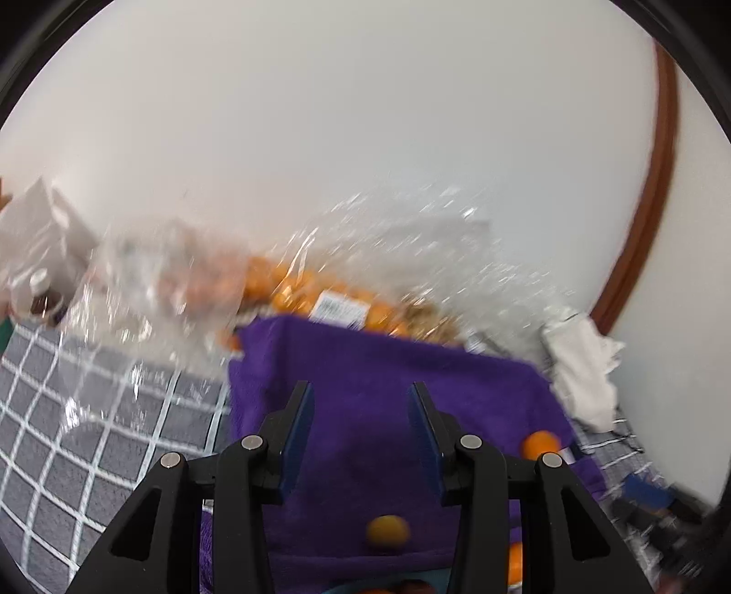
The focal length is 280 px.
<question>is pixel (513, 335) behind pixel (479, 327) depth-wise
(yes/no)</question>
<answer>yes</answer>
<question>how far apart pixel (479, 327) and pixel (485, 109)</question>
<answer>32.0 cm</answer>
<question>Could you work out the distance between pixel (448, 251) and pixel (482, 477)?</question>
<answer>35.3 cm</answer>
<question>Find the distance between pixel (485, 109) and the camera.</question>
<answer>29.5 cm</answer>
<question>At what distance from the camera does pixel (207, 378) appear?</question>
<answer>20.0 cm</answer>
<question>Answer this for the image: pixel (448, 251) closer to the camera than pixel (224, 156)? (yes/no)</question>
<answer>no</answer>
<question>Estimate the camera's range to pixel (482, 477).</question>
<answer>6.5 cm</answer>
